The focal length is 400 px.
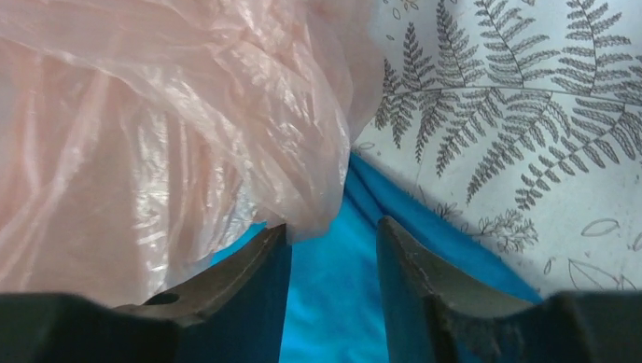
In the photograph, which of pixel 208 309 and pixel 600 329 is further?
pixel 208 309

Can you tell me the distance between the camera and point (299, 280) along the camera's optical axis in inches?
8.33

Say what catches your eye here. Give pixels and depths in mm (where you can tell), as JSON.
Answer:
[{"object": "bag", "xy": [122, 115]}, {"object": "teal cloth", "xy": [332, 311], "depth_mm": 198}]

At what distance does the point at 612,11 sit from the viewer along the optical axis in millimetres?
145

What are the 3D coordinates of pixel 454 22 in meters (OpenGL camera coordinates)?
(0.062, 0.073, -0.182)

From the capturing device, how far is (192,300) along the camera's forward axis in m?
0.074

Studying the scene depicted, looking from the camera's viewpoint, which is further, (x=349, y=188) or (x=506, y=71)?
(x=349, y=188)

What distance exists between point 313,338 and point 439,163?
0.351 ft

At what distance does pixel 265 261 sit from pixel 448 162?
0.373ft

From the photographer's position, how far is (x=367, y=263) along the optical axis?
0.191m

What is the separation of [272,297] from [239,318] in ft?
0.102

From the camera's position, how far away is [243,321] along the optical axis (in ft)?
0.256

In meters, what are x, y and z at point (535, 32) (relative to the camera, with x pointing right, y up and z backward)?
(0.089, 0.062, -0.162)

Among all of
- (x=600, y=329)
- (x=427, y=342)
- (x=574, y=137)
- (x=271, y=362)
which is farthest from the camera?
(x=574, y=137)

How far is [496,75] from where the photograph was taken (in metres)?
0.171

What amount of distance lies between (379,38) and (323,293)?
0.437 feet

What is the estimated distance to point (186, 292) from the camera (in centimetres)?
8.1

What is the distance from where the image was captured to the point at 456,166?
18.1 centimetres
